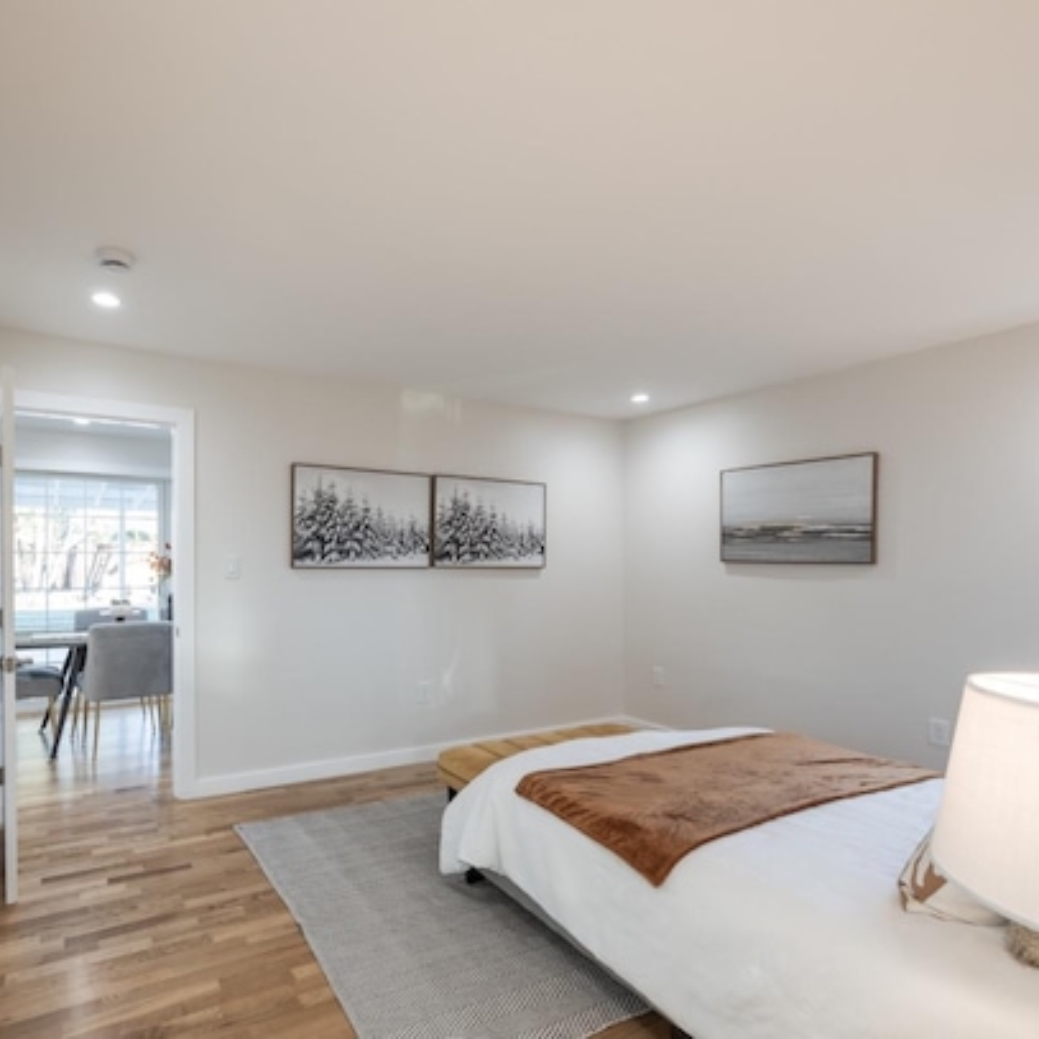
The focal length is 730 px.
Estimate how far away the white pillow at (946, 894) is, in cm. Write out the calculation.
Endpoints: (924, 836), (1002, 925)
Actual size ≈ 25.5 cm
Size in pixels = √((1002 - 924)² + (925 - 836)²) = 118 px
Distance from the camera = focal length · actual size / size in pixels = 730 · 25.5 / 118 = 157.8 cm
